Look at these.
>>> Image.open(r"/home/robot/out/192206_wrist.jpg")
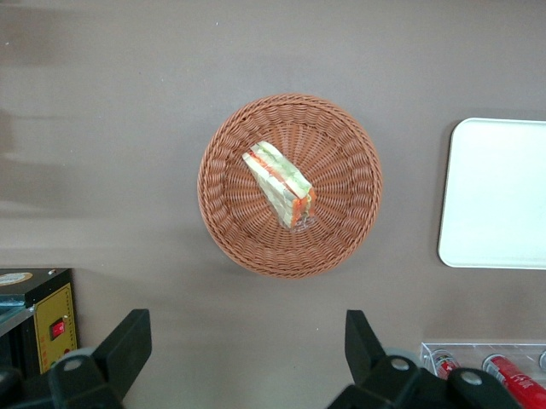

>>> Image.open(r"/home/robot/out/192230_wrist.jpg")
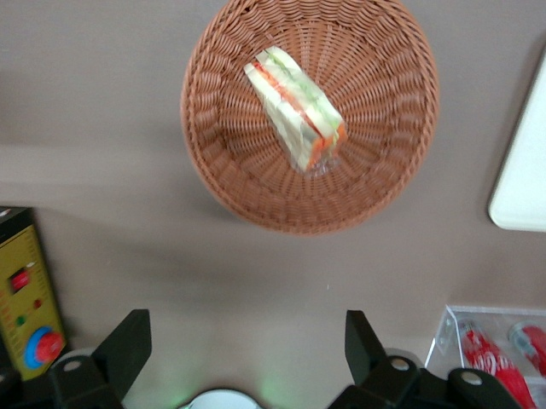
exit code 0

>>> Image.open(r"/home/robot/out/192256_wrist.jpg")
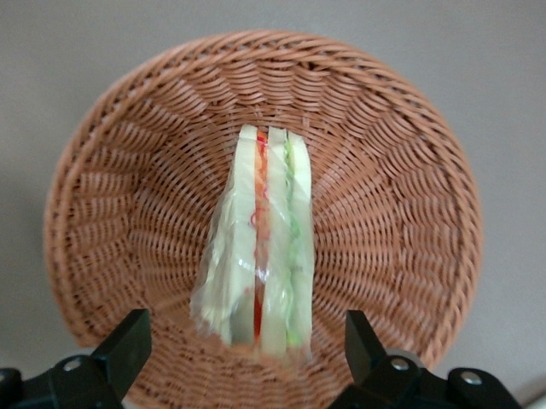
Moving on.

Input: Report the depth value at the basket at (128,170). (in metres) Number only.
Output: 0.243
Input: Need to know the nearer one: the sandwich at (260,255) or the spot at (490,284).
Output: sandwich at (260,255)
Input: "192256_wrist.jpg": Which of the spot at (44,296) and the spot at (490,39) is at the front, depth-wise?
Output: spot at (490,39)
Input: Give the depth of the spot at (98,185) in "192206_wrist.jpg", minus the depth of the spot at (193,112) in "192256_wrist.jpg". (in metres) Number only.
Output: 0.331
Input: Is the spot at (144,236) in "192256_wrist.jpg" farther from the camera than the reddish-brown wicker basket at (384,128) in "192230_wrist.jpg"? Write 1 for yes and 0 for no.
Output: 0
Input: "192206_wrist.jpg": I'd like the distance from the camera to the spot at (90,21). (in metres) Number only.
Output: 0.527
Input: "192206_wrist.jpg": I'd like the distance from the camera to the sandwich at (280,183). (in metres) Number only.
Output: 0.466
